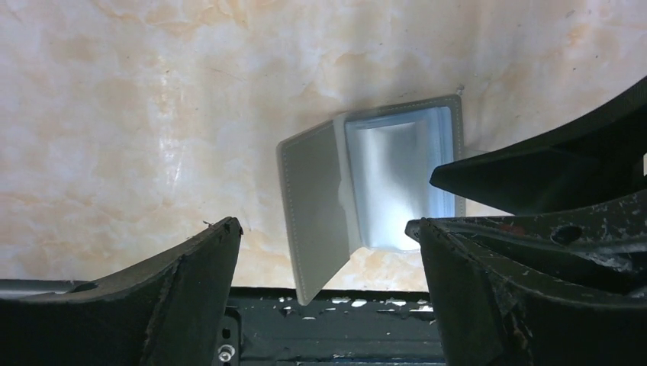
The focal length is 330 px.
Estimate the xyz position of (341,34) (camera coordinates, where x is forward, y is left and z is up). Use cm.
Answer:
(21.2, -0.8, 9.6)

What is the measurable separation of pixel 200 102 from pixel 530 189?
0.206 m

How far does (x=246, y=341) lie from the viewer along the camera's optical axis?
10.85 inches

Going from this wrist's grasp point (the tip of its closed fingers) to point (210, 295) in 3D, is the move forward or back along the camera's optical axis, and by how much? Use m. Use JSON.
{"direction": "back", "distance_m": 0.037}

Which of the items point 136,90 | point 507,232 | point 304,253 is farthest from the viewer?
point 136,90

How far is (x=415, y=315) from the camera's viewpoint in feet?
0.931

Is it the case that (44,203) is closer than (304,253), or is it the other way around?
(304,253)

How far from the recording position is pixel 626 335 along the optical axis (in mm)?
49

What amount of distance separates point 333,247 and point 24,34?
0.232 meters

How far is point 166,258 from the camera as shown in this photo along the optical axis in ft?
0.317

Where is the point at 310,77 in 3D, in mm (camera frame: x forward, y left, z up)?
(219, 12, 70)

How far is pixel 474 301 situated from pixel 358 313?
201mm

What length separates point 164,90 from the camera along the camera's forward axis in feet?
0.706

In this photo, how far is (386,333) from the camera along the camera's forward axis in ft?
0.940

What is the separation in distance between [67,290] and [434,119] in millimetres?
305

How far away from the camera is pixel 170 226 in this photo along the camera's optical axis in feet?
0.802

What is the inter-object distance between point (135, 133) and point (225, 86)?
70 mm

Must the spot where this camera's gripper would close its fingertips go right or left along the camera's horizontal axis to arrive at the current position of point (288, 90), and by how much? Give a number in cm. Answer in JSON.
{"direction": "left", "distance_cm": 2.7}

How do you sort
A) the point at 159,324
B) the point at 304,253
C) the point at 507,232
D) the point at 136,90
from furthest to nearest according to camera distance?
the point at 136,90
the point at 304,253
the point at 507,232
the point at 159,324

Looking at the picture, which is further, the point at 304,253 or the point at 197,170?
the point at 197,170

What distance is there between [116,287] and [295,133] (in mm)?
170

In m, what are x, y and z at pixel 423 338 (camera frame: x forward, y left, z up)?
(0.291, -0.084, -0.138)

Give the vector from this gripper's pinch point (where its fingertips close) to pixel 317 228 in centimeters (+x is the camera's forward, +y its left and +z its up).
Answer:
(4.9, 0.7, -0.8)

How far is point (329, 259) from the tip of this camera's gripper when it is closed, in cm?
6.7

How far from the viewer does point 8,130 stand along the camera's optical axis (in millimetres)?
216

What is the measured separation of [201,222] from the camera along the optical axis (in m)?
0.245

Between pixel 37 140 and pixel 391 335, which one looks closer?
pixel 37 140
